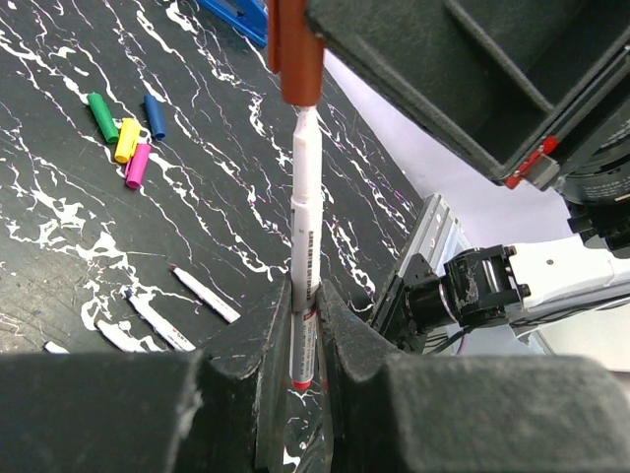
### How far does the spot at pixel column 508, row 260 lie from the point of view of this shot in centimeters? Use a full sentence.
From the viewpoint of this photo, the spot at pixel column 508, row 260 is 42.1 centimetres away.

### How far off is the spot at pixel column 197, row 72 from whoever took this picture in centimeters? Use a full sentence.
From the viewpoint of this photo, the spot at pixel column 197, row 72 is 43.0 centimetres away.

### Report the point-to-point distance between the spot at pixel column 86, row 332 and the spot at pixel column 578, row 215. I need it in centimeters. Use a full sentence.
The distance from the spot at pixel column 86, row 332 to the spot at pixel column 578, row 215 is 33.0 centimetres.

